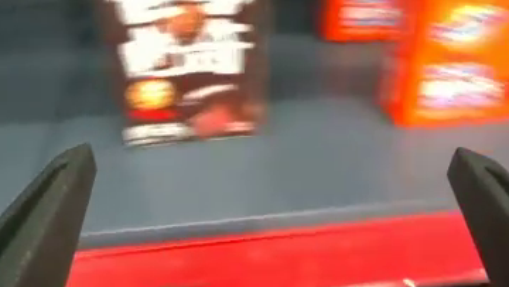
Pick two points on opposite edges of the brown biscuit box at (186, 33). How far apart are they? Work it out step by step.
Physical size ~ 10.0 cm
Opposite edges: (106, 33), (265, 33)
Apparent size = 265 - 106 = 159 px
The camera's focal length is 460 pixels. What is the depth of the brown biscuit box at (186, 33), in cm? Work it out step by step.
Depth = focal length * physical size / apparent size = 460 * 10.0 / 159 = 28.9 cm
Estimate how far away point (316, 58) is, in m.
0.45
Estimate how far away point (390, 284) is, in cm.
26.6
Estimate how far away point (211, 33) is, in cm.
29.5
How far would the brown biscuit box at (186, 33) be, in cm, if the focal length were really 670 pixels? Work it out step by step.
Depth = focal length * physical size / apparent size = 670 * 10.0 / 159 = 42.1 cm
